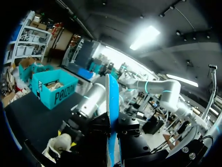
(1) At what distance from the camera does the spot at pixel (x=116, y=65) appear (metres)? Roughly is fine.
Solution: About 4.6 m
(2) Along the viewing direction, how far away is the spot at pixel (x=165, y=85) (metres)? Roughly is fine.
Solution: About 0.4 m
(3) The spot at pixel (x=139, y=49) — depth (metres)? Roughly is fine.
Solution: About 3.4 m
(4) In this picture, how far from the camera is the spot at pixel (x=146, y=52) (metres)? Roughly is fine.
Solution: About 3.1 m
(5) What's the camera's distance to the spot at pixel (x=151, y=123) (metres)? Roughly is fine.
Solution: About 1.7 m
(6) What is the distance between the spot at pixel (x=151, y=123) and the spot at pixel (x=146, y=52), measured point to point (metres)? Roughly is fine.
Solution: About 3.1 m
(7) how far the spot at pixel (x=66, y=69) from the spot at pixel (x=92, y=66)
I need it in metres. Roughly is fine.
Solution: About 0.8 m
